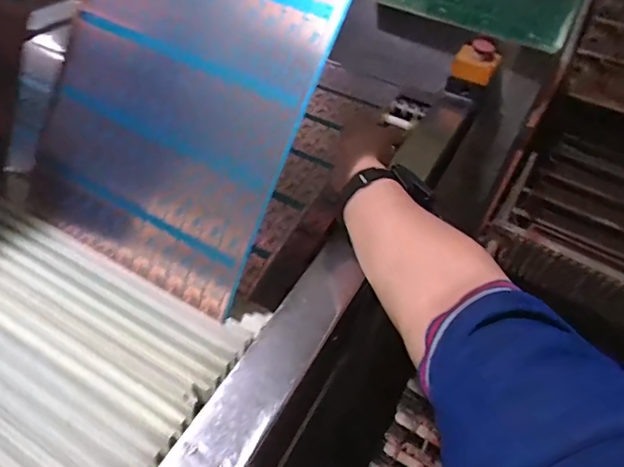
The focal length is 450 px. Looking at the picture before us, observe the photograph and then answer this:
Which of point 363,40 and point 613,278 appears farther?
point 363,40

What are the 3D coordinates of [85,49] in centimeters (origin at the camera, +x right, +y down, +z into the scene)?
(-24.1, -19.6, 48.1)

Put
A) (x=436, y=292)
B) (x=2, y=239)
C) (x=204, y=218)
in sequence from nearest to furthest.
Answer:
1. (x=436, y=292)
2. (x=204, y=218)
3. (x=2, y=239)

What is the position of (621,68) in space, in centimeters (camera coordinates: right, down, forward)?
(58.5, -31.2, 85.4)

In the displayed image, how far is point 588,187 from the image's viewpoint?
41.76 inches

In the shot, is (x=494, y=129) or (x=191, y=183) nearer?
(x=191, y=183)

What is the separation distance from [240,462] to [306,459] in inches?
32.81

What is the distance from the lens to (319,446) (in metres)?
1.127

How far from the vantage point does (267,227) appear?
1.923 feet

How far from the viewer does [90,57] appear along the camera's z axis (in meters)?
0.480

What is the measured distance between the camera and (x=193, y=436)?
388 mm

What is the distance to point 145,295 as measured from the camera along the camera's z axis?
47.9 centimetres

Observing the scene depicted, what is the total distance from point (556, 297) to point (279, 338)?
525mm

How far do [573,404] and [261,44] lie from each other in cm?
37.8

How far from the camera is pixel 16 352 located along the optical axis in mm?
440

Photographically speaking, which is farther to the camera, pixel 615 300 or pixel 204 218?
pixel 615 300

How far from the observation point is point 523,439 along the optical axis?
24.9 cm

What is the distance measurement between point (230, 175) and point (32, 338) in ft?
0.835

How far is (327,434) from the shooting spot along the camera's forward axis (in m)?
1.138

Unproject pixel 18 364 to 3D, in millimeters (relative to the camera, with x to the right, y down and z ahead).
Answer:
(-281, 125, 432)

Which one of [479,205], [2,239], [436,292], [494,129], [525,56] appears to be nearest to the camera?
[436,292]

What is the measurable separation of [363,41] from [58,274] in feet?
2.406

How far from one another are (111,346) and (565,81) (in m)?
0.998
